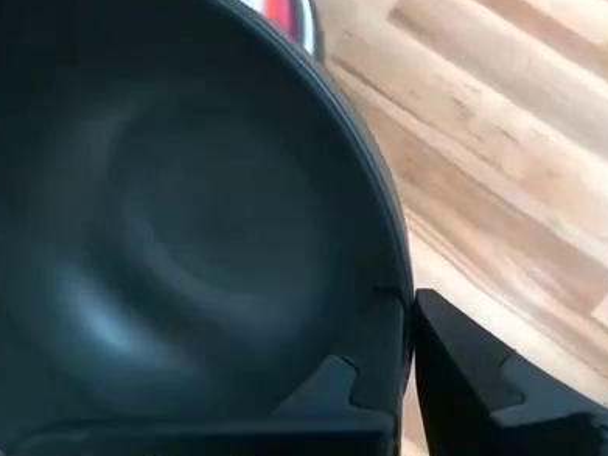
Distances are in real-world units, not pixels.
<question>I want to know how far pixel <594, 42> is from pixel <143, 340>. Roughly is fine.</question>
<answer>~33 cm</answer>
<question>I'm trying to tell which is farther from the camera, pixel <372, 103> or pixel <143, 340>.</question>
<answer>Pixel <372, 103></answer>
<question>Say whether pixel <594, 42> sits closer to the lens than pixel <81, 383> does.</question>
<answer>Nope</answer>
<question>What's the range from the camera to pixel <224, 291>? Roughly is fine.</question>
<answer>~16 cm</answer>
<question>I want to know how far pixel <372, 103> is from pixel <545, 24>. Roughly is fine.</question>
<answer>~13 cm</answer>
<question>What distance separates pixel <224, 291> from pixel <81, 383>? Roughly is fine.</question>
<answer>~5 cm</answer>
